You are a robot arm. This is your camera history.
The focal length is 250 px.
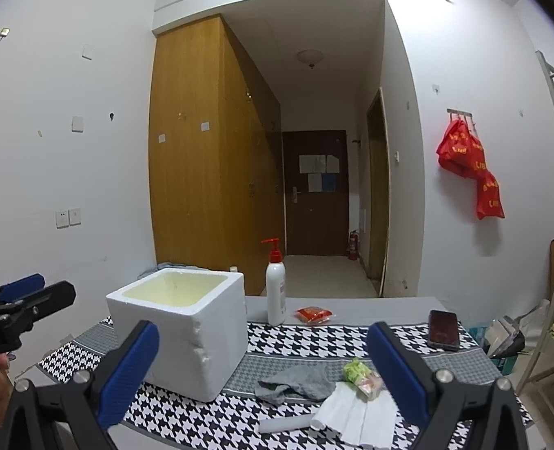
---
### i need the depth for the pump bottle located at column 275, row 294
around 21 in

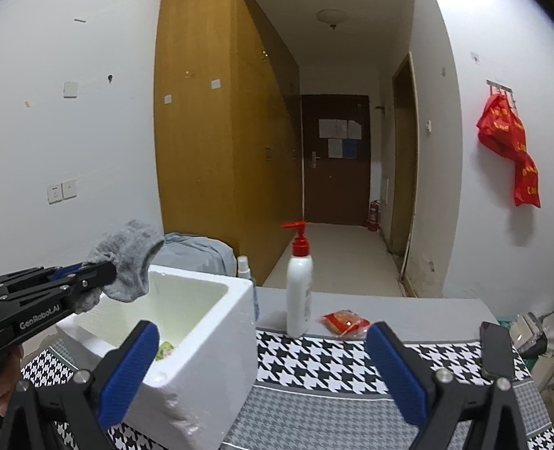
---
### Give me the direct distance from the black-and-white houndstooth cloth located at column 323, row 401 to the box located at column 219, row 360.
around 7 in

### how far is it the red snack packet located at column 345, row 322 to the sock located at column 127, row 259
around 14 in

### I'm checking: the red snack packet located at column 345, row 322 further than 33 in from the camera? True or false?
false

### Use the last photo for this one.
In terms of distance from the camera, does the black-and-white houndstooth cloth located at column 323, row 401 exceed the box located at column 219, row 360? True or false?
true

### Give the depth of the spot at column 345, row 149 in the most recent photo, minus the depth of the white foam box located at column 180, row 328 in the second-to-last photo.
132 in

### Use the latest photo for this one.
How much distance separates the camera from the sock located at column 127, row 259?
around 8 in

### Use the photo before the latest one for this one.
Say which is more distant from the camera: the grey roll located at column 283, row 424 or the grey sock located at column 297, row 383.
the grey sock

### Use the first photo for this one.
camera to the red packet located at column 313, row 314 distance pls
around 22 in

